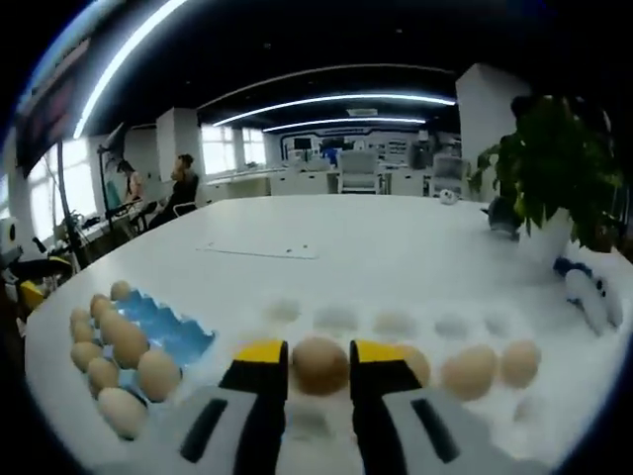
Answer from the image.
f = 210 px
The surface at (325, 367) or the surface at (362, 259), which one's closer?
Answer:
the surface at (325, 367)
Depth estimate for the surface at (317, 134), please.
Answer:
approximately 572.3 cm
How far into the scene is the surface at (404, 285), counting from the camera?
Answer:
approximately 25.4 cm
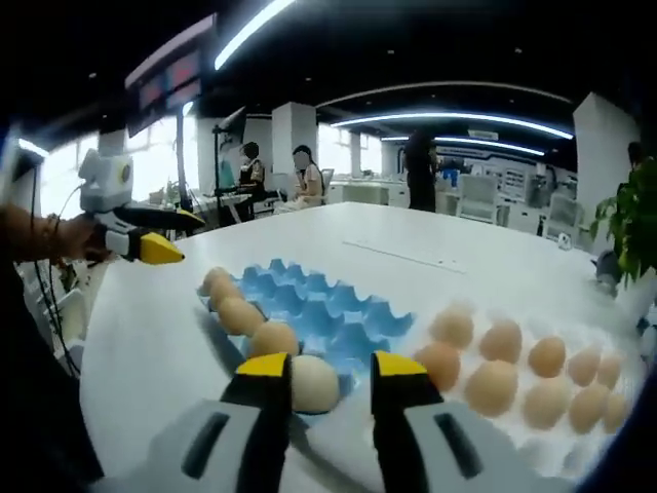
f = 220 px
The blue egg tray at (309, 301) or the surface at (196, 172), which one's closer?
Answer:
the blue egg tray at (309, 301)
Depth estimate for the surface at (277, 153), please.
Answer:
approximately 407.1 cm
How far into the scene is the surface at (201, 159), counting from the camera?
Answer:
approximately 358.6 cm
